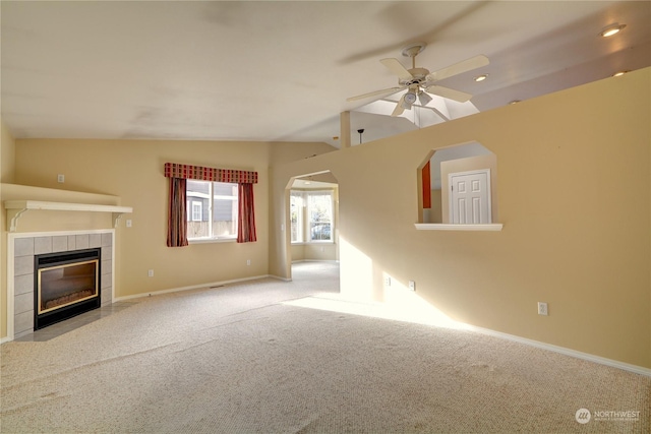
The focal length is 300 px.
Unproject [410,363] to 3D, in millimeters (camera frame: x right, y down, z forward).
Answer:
(728, 1255, 2570)

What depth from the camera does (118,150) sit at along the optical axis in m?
4.83

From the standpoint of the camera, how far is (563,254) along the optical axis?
8.73 feet

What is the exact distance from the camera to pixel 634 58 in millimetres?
3330

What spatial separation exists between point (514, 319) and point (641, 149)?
176 cm

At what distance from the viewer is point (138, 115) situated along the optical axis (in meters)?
3.83

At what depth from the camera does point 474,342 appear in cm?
299

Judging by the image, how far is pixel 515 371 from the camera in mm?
2402

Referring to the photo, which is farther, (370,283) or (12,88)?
(370,283)

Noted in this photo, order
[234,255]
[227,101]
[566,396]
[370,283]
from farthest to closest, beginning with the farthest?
1. [234,255]
2. [370,283]
3. [227,101]
4. [566,396]

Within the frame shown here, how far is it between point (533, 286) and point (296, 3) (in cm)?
312

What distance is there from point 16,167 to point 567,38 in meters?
6.80

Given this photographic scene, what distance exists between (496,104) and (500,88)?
2.05 feet

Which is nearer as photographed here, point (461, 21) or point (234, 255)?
point (461, 21)

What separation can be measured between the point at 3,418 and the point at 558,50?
5.55m

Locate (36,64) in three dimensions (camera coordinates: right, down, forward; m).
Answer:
(-2.36, -1.24, 2.44)

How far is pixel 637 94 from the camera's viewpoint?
2.28 meters

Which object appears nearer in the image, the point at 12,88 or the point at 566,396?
the point at 566,396

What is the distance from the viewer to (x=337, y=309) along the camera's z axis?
13.8ft

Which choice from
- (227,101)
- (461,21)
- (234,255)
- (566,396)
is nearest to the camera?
(566,396)

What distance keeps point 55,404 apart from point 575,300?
4.09 meters

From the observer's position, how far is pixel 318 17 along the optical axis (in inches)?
87.6

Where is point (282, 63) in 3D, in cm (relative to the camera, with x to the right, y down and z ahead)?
(-41, -147, 286)
